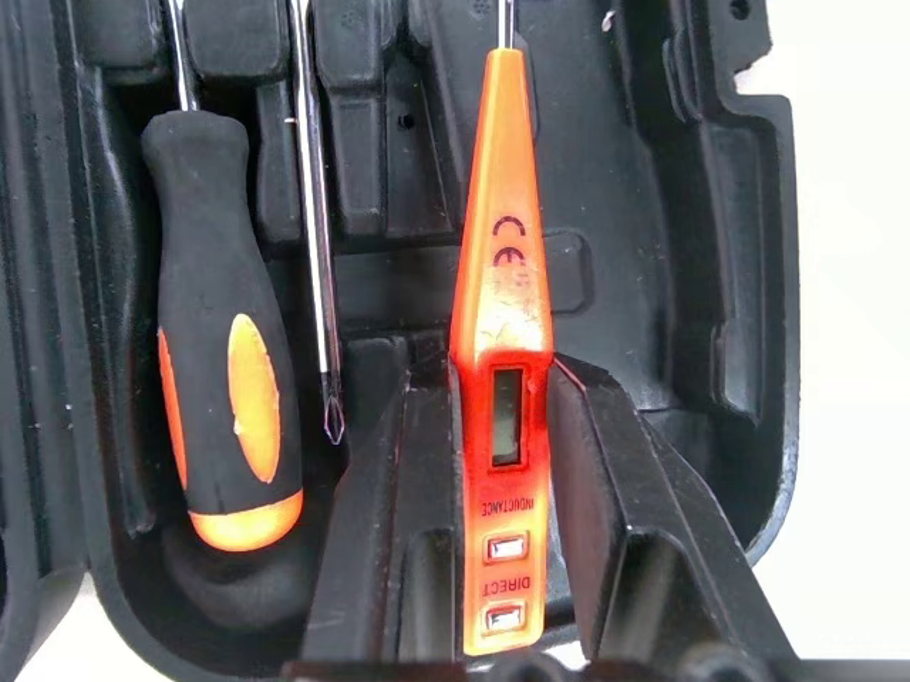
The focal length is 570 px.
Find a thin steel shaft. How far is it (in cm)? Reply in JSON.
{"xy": [317, 257], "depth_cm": 10.9}
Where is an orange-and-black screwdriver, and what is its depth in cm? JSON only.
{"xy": [222, 370], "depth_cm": 10.1}
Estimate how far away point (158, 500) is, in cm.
10.4
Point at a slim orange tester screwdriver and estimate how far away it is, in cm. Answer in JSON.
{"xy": [501, 284], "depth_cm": 9.2}
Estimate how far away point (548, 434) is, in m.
0.095
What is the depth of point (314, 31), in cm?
10.6
